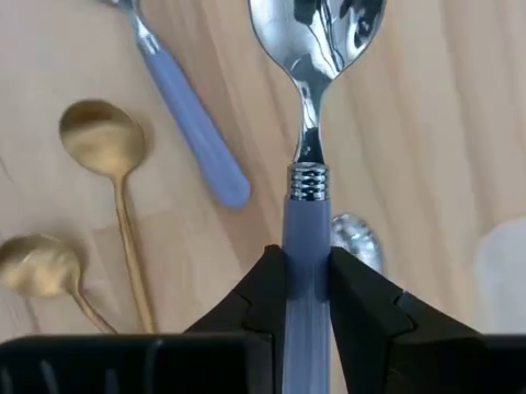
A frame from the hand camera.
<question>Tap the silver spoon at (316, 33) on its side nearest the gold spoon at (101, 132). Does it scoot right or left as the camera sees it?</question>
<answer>right</answer>
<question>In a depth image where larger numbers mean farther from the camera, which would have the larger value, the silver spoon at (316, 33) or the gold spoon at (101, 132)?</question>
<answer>the gold spoon</answer>
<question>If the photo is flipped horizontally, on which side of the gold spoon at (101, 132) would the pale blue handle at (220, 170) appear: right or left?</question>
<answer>left</answer>
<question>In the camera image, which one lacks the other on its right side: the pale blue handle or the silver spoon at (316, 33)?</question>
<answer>the silver spoon</answer>
